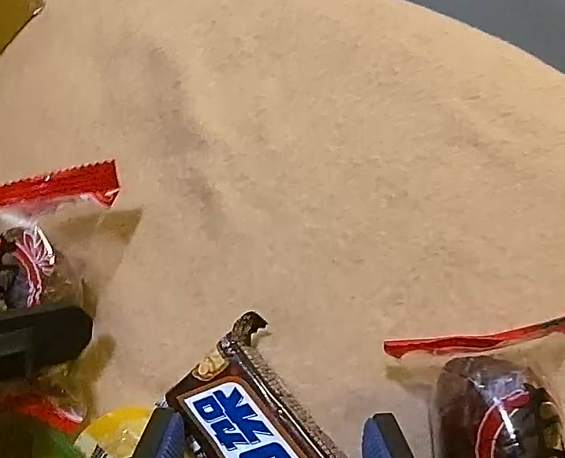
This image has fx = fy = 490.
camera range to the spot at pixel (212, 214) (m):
0.15
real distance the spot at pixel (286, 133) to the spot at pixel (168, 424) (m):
0.10
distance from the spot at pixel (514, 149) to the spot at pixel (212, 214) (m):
0.10
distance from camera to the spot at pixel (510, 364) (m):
0.09
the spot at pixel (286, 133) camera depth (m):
0.16
